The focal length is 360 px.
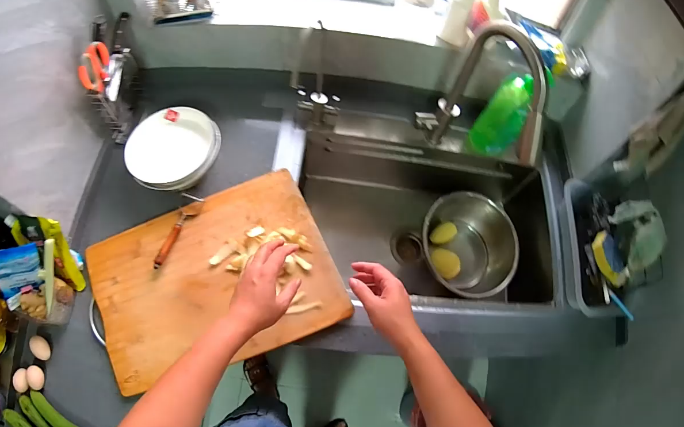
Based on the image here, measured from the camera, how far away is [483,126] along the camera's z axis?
800mm

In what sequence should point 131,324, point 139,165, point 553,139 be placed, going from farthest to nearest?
point 553,139 → point 139,165 → point 131,324

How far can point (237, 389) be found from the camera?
1.245m

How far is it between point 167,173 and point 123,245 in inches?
7.03

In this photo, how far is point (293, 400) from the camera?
1.247 meters

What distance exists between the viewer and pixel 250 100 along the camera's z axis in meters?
0.813

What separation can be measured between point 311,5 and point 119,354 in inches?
33.50

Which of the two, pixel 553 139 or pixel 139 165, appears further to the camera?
pixel 553 139

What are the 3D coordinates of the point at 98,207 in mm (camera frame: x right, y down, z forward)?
(-543, -13, 662)

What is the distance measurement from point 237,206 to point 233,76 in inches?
13.65

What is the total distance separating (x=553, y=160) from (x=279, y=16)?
0.805m

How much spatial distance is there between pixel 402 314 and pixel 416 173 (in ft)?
3.364

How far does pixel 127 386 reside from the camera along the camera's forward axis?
0.512 metres

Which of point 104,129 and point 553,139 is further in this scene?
point 553,139

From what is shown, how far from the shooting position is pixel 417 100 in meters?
0.844

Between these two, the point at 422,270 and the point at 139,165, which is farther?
the point at 422,270

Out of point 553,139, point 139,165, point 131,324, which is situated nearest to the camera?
point 131,324

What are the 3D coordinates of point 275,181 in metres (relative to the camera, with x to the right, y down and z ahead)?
(-0.133, -0.064, 0.706)

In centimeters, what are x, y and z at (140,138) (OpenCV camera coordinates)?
(-43.2, -16.5, 66.7)

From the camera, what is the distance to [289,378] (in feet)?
4.207

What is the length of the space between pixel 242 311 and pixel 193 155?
377 millimetres

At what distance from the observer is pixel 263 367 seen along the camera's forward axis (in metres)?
1.249

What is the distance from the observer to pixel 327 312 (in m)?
0.626
